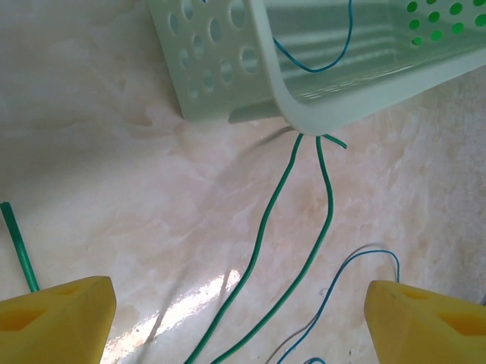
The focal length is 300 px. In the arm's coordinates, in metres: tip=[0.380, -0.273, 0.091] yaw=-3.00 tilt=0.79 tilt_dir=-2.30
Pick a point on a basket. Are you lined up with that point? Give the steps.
Basket: at (411, 45)
Where the gripper would land if lowered straight down: (152, 253)
Offset right in the image ≈ 0.227 m
Offset up in the image ≈ 0.165 m
Image right, in the arm's axes = (cos(yaw), sin(yaw)) = (cos(-3.00), sin(-3.00)) = (-0.990, -0.141)
Image up, in the arm's axes = (-sin(yaw), cos(yaw)) = (0.141, -0.990)
Move = offset right × image right + offset up × image up = 0.227 × (-0.990, -0.141) + 0.165 × (0.141, -0.990) = (-0.201, -0.195) m
New position = tip + move = (0.380, -0.273) + (-0.201, -0.195) = (0.179, -0.468) m
Distance to move = √((-0.201)² + (-0.195)²) = 0.280 m
Lined up (within 0.02 m)? 0.280 ≥ 0.02, so no
